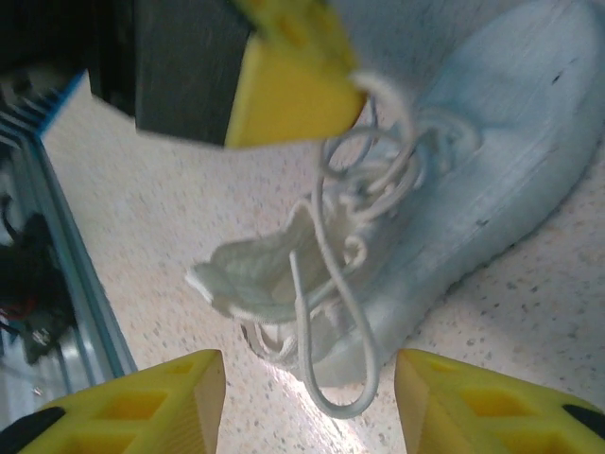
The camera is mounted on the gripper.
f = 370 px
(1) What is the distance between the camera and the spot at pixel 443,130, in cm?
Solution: About 17.7 cm
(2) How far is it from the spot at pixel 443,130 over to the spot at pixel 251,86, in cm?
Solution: About 11.6 cm
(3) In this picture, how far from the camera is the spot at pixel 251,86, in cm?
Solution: About 9.4 cm
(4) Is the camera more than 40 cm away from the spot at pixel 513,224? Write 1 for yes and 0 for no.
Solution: 0
